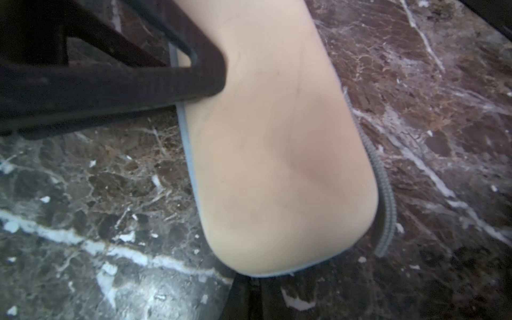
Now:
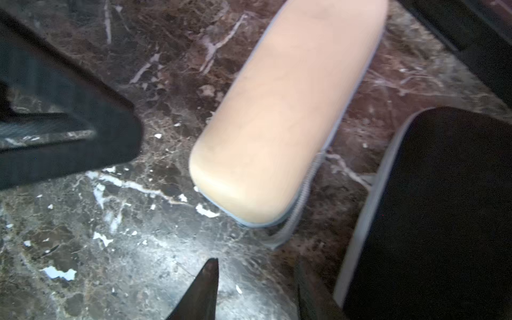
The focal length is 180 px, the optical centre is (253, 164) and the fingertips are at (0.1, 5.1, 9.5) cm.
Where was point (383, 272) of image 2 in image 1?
out of view
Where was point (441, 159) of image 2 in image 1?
out of view
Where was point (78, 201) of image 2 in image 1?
[67, 296]
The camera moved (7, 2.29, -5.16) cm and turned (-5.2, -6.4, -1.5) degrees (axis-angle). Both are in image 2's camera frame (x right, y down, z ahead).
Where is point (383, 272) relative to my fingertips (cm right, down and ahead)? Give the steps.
In image 1: out of view, so can't triangulate
Estimated depth ≈ 9.6 cm
Right of the camera ≈ 7.0 cm
Down from the camera ≈ 5.4 cm
Offset = (right, down, depth) - fingertips = (7.0, 5.4, 9.6) - (0.1, 5.1, 9.5) = (6.9, 0.3, 0.1) cm
Would the fingertips close on that exact spot? no
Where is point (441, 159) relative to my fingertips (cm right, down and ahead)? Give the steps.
In image 1: out of view, so can't triangulate
Estimated depth ≈ 10.0 cm
Right of the camera = (x - centre x) × depth / focal length = (441 - 253) × 10.0 / 180 = 10.4 cm
Down from the camera = (y - centre y) × depth / focal length = (159 - 164) × 10.0 / 180 = -0.3 cm
Offset = (right, down, depth) - fingertips = (10.4, -0.3, 10.0) - (0.1, 5.1, 9.5) = (10.3, -5.4, 0.5) cm
Would the fingertips close on that exact spot? no
